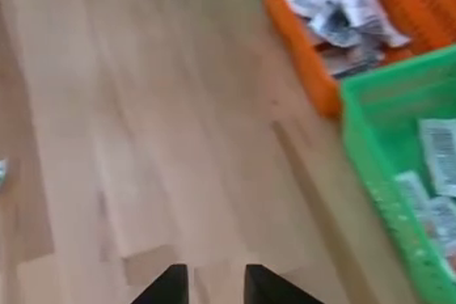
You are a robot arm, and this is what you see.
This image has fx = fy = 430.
A person stands in front of the camera, facing it. Which of their hands, right or left, is nearer to the orange basket seen at (430, 8)? Left.
Poking the orange basket seen at (430, 8) so it moves toward the image's vertical centre line: right or left side? Right.
